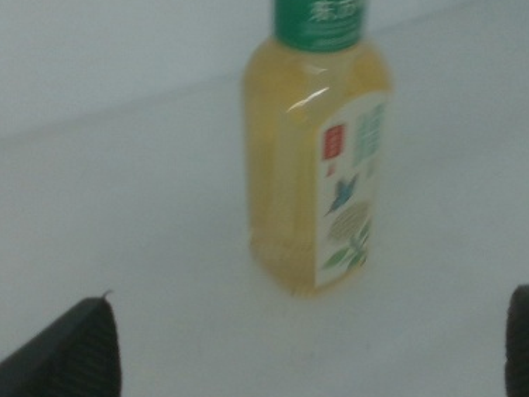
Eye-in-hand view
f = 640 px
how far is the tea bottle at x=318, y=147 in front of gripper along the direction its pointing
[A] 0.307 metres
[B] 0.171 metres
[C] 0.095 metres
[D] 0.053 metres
B

